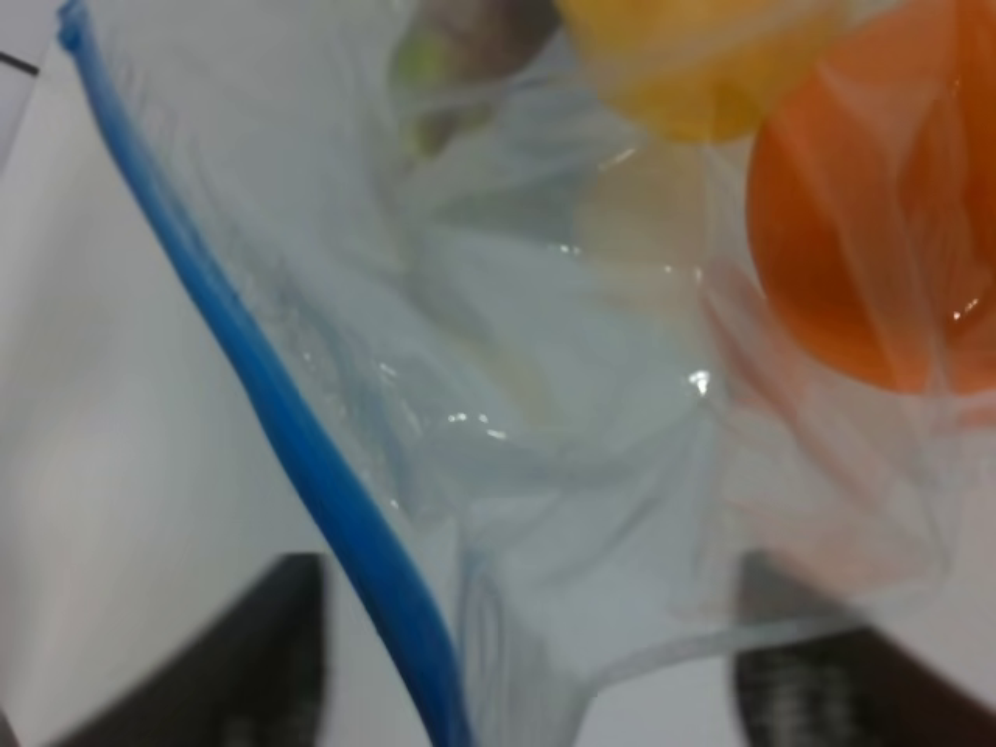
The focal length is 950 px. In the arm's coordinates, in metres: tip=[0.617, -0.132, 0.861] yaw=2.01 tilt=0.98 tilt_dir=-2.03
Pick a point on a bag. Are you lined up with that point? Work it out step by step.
Bag: pixel (593, 296)
Going straight down, the gripper lands at: (885, 639)
Gap right in the picture ≈ -0.085 m
Gap up in the picture ≈ 0.109 m
Picture right, in the arm's axes = (cos(yaw), sin(yaw)) = (cos(2.01), sin(2.01)) = (-0.425, 0.905)
Picture up, in the arm's axes = (-sin(yaw), cos(yaw)) = (-0.905, -0.425)
Move = gap right · picture right + gap up · picture up = -0.085 · (-0.425, 0.905) + 0.109 · (-0.905, -0.425) = (-0.063, -0.123) m
Target = tip + move = (0.617, -0.132) + (-0.063, -0.123) = (0.554, -0.255) m
Distance to move = √((-0.063)² + (-0.123)²) = 0.138 m
Lined up (within 0.02 m)? 0.138 ≥ 0.02, so no
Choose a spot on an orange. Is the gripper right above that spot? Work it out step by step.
Orange: pixel (820, 209)
Going straight down, the gripper lands at: (885, 639)
Gap right in the picture ≈ -0.001 m
Gap up in the picture ≈ 0.103 m
Picture right, in the arm's axes = (cos(yaw), sin(yaw)) = (cos(2.01), sin(2.01)) = (-0.425, 0.905)
Picture up, in the arm's axes = (-sin(yaw), cos(yaw)) = (-0.905, -0.425)
Move = gap right · picture right + gap up · picture up = -0.001 · (-0.425, 0.905) + 0.103 · (-0.905, -0.425) = (-0.093, -0.045) m
Target = tip + move = (0.617, -0.132) + (-0.093, -0.045) = (0.524, -0.177) m
Distance to move = √((-0.093)² + (-0.045)²) = 0.103 m
Lined up (within 0.02 m)? 0.103 ≥ 0.02, so no
